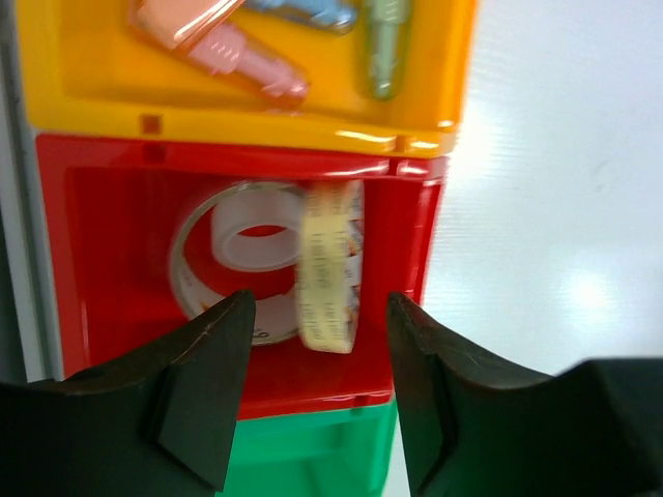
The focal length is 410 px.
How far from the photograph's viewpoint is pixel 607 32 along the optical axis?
0.827ft

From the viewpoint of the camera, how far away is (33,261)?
0.781 ft

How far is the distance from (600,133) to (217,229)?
26.5cm

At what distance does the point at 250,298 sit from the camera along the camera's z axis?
0.147 metres

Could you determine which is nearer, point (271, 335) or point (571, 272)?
point (271, 335)

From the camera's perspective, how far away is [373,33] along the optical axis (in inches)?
7.95

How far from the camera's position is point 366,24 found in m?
0.203

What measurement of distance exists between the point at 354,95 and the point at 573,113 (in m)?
0.156

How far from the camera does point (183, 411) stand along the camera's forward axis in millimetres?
82

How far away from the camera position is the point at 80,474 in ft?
0.179

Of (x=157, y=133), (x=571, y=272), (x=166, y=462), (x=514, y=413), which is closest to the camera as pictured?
(x=514, y=413)

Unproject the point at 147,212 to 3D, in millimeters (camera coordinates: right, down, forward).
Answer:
(-96, -21, 207)

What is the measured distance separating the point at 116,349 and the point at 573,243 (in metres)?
0.313

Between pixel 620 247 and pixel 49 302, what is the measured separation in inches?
16.44

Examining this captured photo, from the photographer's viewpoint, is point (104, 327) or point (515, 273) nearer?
point (104, 327)

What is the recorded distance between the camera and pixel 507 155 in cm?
26.3

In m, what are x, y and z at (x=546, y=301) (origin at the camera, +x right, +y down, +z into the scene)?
(0.169, 0.038, 0.320)
